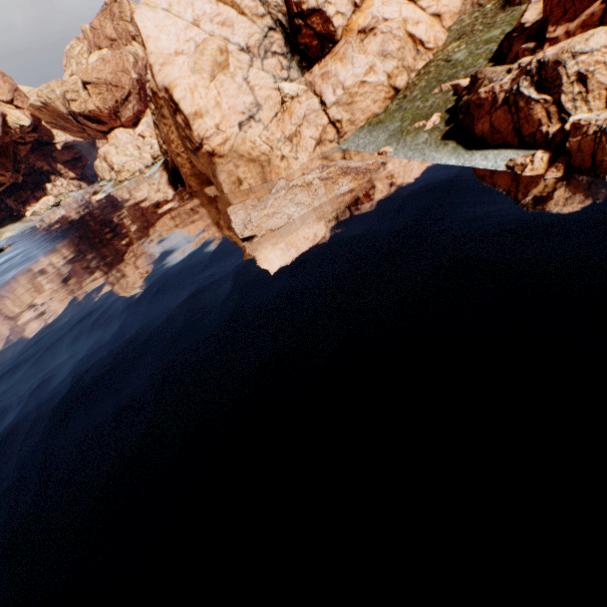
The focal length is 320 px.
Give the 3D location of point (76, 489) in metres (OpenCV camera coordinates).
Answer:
(-8.64, 7.06, 12.09)

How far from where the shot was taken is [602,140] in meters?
14.2

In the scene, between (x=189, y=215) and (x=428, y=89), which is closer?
(x=428, y=89)

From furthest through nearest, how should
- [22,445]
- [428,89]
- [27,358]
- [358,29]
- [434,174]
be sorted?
[358,29] > [428,89] > [27,358] > [434,174] > [22,445]

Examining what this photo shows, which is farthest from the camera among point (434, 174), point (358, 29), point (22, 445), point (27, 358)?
point (358, 29)

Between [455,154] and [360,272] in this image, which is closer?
[360,272]

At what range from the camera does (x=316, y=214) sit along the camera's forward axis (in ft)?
75.8

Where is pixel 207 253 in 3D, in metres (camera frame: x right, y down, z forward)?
(-7.57, -4.00, 25.04)

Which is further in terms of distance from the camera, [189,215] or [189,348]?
[189,215]

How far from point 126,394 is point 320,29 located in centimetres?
4326

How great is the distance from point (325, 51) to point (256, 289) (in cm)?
3604

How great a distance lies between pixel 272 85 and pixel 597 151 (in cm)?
3595

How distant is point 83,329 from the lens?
75.0 feet

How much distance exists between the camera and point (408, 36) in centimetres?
3352

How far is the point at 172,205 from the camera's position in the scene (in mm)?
42057

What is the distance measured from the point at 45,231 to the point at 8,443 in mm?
70314

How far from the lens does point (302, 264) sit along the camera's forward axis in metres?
18.6

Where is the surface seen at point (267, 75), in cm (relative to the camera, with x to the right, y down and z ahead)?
(-446, -2844, 3909)

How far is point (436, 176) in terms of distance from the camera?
20.8 m

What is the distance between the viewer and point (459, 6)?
35.4 m

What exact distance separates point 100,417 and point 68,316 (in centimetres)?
1528

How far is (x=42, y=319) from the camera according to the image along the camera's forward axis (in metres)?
27.5

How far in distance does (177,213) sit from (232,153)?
9.99m
